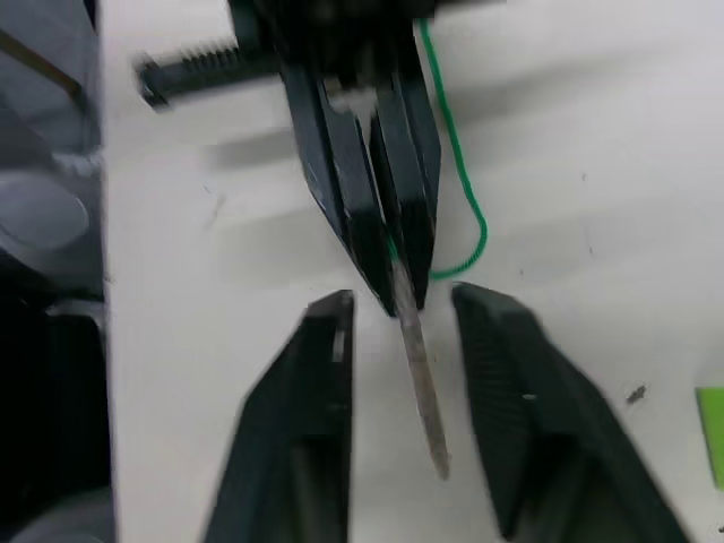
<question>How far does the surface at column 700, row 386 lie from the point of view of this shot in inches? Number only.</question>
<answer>5.3</answer>
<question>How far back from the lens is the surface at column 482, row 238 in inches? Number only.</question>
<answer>6.0</answer>
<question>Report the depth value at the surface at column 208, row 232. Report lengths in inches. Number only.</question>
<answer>6.4</answer>
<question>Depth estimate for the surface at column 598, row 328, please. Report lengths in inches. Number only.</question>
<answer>5.6</answer>
